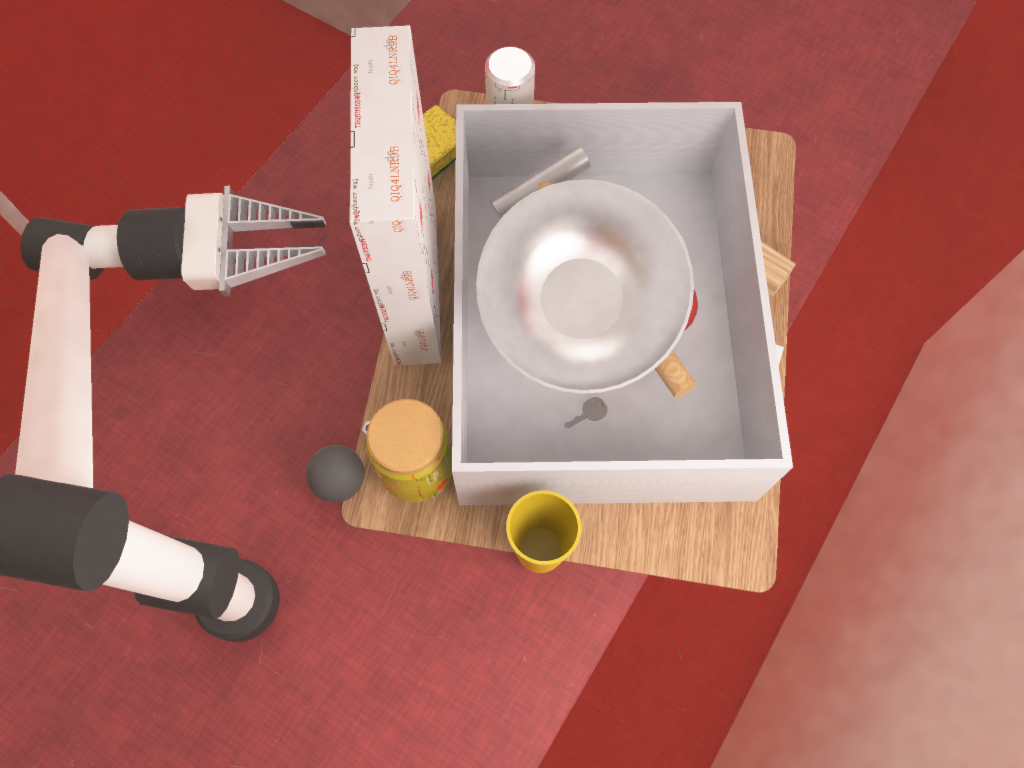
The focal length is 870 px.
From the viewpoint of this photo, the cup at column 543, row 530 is 34 inches away.
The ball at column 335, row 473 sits 32 inches from the camera.
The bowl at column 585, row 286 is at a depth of 33 inches.
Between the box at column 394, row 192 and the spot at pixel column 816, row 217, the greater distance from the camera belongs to the spot at pixel column 816, row 217.
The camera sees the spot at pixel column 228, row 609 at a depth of 30 inches.
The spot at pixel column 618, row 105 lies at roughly 36 inches from the camera.
